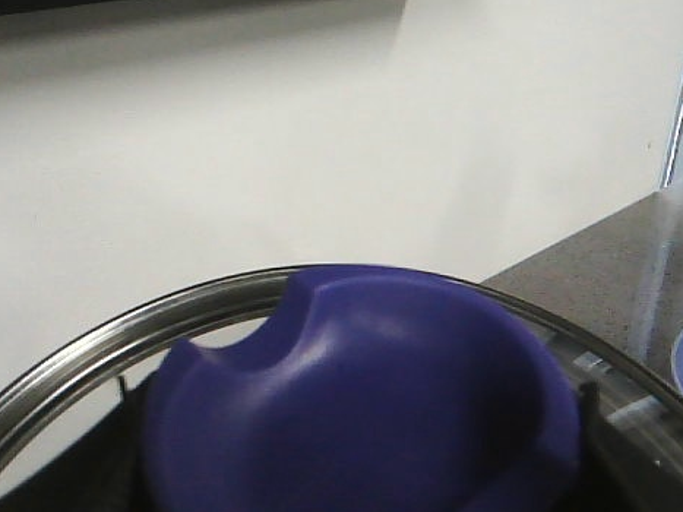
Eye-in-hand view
In terms of distance from the camera, by what margin does pixel [325, 205] exceed pixel [18, 0]? I need it in inches. Format: JSON Answer: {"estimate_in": 9.2}
In terms of distance from the camera, by what margin does pixel [385, 95] exceed pixel [459, 385]? I need it in inches. Format: JSON Answer: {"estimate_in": 14.8}
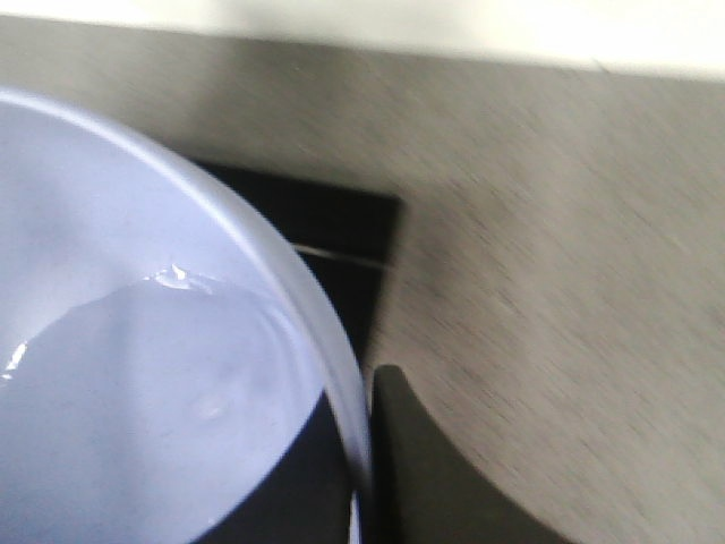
In terms of distance from the camera, by what margin does pixel [296, 104] exceed pixel [605, 526]? I need it in inches. Format: JSON Answer: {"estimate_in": 5.1}
In terms of distance from the camera, by what margin does pixel [187, 129] exceed pixel [136, 435]? I need it in inches. Format: JSON Answer: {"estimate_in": 10.9}
